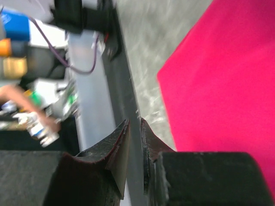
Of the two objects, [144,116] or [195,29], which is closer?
[195,29]

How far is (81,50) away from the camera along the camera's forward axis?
67.0 centimetres

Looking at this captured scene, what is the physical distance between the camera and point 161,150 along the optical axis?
8.2cm

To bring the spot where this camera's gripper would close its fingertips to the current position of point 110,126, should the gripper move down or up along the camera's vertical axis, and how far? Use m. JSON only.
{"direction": "down", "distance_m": 0.048}

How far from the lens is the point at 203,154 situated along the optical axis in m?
0.034

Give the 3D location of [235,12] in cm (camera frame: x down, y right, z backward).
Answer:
(-8.8, 9.4, -16.5)

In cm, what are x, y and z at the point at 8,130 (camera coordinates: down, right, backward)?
(13.6, -63.1, -79.7)

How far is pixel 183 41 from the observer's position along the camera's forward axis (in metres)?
0.222

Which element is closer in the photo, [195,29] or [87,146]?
[195,29]

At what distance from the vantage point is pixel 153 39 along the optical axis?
0.979ft

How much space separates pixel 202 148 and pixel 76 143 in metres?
0.817

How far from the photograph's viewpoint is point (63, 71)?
7.235ft

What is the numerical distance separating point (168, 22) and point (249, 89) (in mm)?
164

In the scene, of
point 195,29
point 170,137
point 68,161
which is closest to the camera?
point 68,161

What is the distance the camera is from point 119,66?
1.334 feet

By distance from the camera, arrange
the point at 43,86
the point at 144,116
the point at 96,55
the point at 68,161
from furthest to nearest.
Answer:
the point at 43,86 → the point at 96,55 → the point at 144,116 → the point at 68,161

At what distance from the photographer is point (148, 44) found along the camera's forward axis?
0.309m

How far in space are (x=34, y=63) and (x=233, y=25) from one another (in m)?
2.397

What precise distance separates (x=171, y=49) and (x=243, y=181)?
0.829 ft

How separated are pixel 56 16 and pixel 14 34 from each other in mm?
2526

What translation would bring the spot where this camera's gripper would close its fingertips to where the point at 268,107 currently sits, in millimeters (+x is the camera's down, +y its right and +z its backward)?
(-14, 122, -3)

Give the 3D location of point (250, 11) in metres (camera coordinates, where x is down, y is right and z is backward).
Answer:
(-0.083, 0.101, -0.154)

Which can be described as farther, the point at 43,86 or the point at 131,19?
the point at 43,86

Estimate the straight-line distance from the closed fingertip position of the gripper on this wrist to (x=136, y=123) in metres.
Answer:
0.213

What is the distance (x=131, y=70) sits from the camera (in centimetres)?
36.9

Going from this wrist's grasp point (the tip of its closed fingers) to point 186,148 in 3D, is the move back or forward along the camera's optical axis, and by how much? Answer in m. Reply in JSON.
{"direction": "forward", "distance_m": 0.059}

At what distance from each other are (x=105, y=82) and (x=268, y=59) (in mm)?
398
